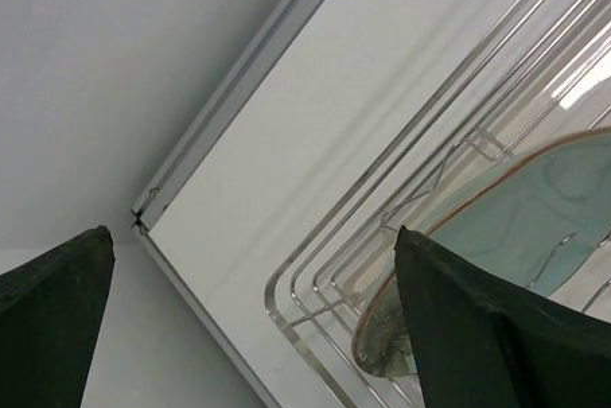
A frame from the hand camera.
[request] If this photo were printed on thin paper and viewed from the printed side, on which side would the pale mint-green plate at column 591, row 197 be: left or right?
[reply] right
[request] Which way should a virtual pan shift the view, left or right, so that the pale mint-green plate at column 591, row 197 drifts toward the centre?
[reply] right
[request] If a crop mistakenly cut the part of the rack at column 598, row 45 out of the photo, which half was removed, right or left?
[reply] right
